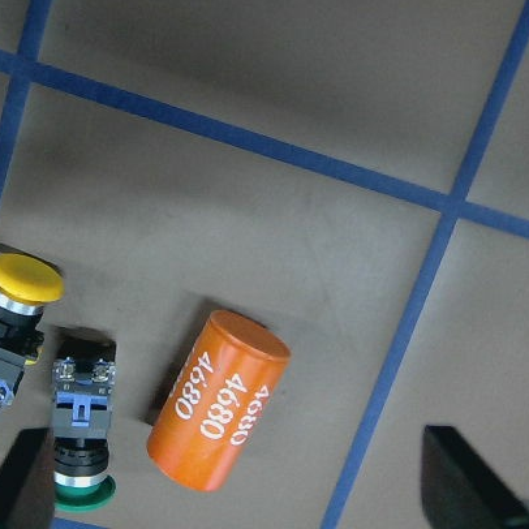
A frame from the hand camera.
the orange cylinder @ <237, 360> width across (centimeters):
4.5
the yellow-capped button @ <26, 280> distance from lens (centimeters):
28.6
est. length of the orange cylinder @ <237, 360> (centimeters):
8.7
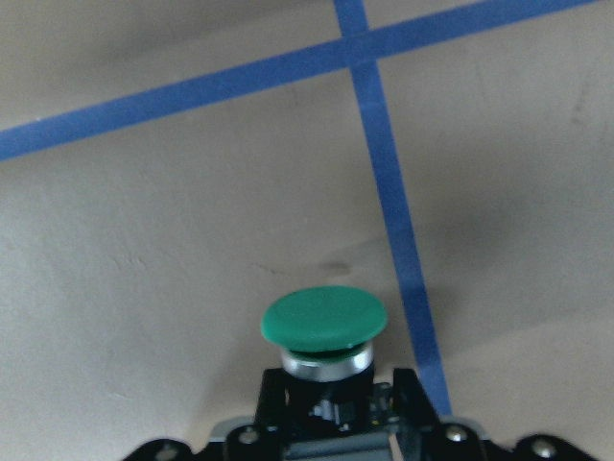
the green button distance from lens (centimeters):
15.1
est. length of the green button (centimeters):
4.3
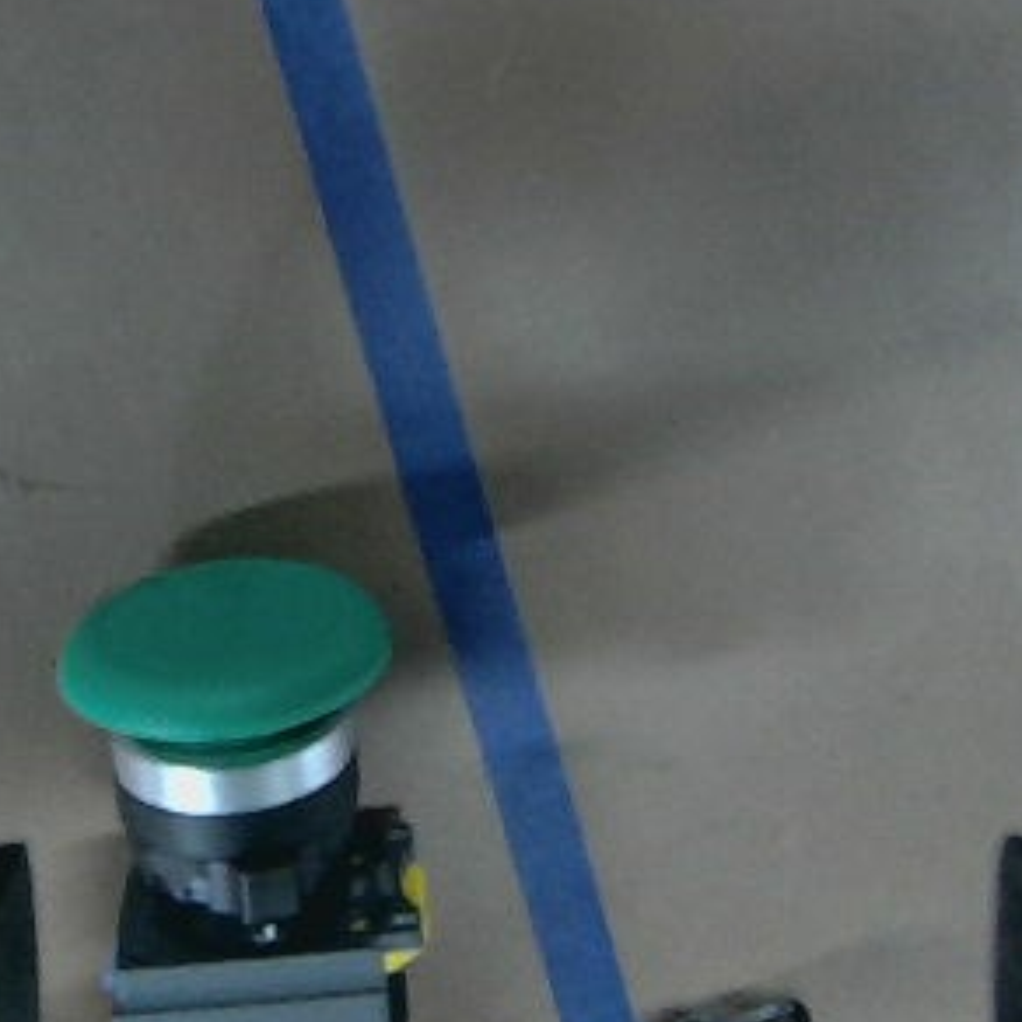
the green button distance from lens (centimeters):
18.5
